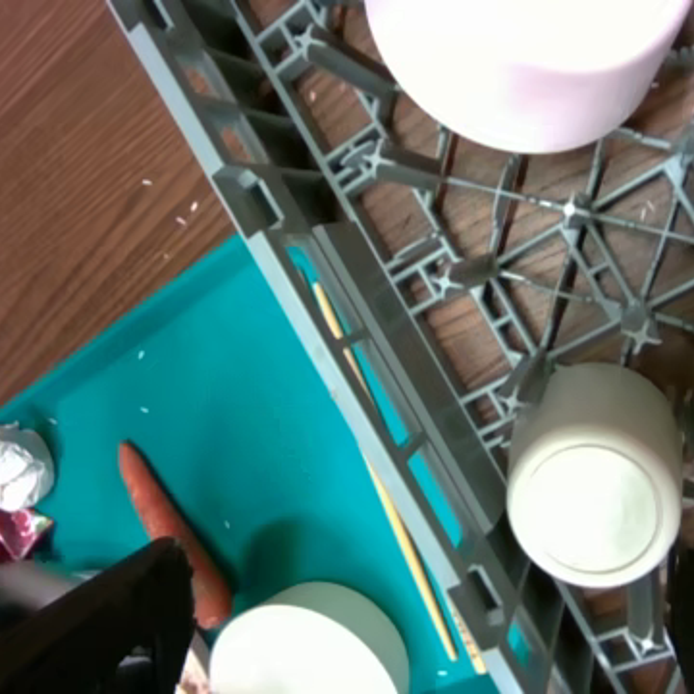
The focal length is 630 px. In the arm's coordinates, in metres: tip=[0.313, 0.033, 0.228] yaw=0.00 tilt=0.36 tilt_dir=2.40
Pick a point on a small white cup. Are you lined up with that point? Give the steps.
Small white cup: pixel (596, 436)
Spot straight below the gripper: (556, 332)
Offset right in the image ~ 0.023 m
Offset up in the image ~ -0.016 m
Image right, in the arm's axes = (cos(yaw), sin(yaw)) = (cos(0.00), sin(0.00)) = (1.000, 0.000)
Image up, in the arm's axes = (-sin(yaw), cos(yaw)) = (0.000, 1.000)
Move = offset right * image right + offset up * image up = 0.023 * (1.000, 0.000) + (-0.016) * (0.000, 1.000) = (0.023, -0.016) m
New position = tip + move = (0.313, 0.033) + (0.023, -0.016) = (0.336, 0.017) m
Length of the move = sqrt(0.023**2 + (-0.016)**2) = 0.028 m
Lined up (within 0.02 m)? 0.028 >= 0.02, so no
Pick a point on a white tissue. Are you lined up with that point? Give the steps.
White tissue: pixel (0, 453)
Spot straight below the gripper: (556, 332)
Offset right in the image ~ -0.339 m
Offset up in the image ~ -0.092 m
Image right, in the arm's axes = (cos(yaw), sin(yaw)) = (cos(0.00), sin(0.00)) = (1.000, 0.000)
Image up, in the arm's axes = (-sin(yaw), cos(yaw)) = (0.000, 1.000)
Move = offset right * image right + offset up * image up = -0.339 * (1.000, 0.000) + (-0.092) * (0.000, 1.000) = (-0.339, -0.092) m
New position = tip + move = (0.313, 0.033) + (-0.339, -0.092) = (-0.026, -0.059) m
Length of the move = sqrt((-0.339)**2 + (-0.092)**2) = 0.351 m
Lined up (within 0.02 m)? 0.351 >= 0.02, so no
